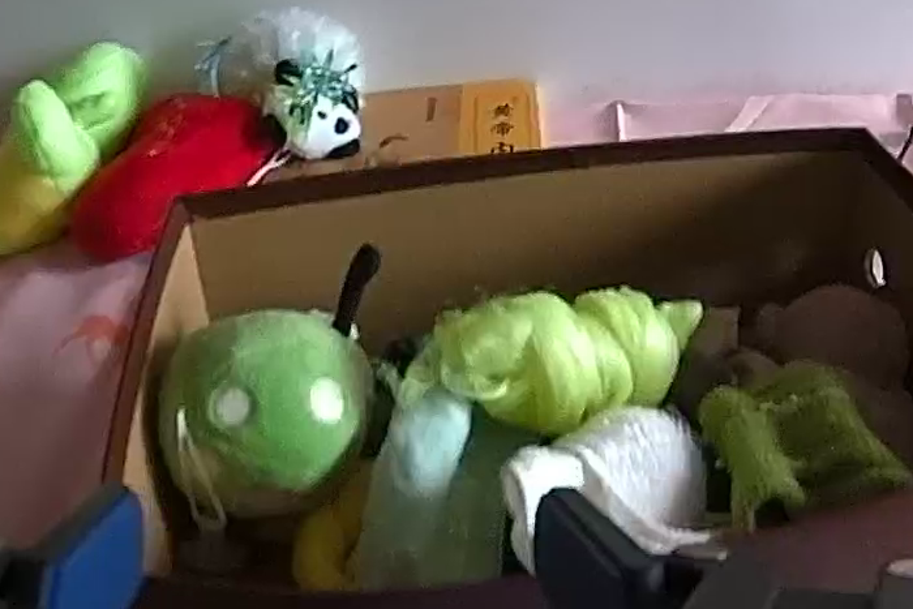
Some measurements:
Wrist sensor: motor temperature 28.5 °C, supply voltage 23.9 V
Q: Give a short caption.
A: Open box of soft, mostly green items
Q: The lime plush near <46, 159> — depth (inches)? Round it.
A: 23
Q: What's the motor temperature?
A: The motor temperature is 28.5 °C.
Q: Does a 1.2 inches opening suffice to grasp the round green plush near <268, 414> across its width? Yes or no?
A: no
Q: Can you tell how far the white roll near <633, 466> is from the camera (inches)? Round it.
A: 12
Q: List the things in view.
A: Open box, round green plush, yellow-green bundle, white roll, green cloth, panda, red plush, gripper jaws
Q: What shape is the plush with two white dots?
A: Round, like a ball
